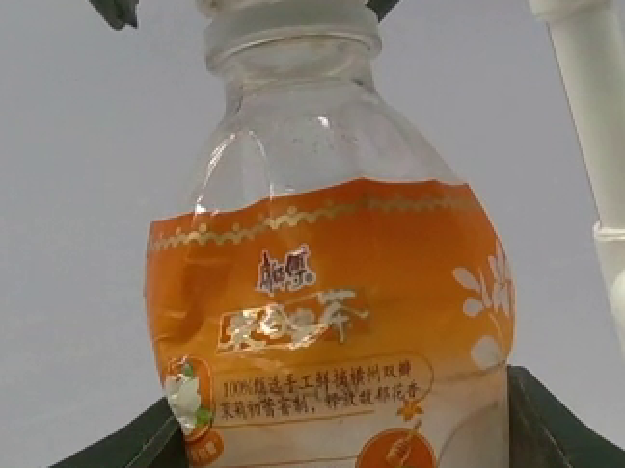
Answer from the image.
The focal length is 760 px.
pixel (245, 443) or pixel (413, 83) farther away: pixel (413, 83)
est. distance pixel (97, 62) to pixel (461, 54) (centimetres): 26.4
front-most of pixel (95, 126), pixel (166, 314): pixel (166, 314)
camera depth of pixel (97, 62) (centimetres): 57.7
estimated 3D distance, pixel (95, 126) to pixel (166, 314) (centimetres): 49.7
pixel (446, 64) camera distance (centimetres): 55.2
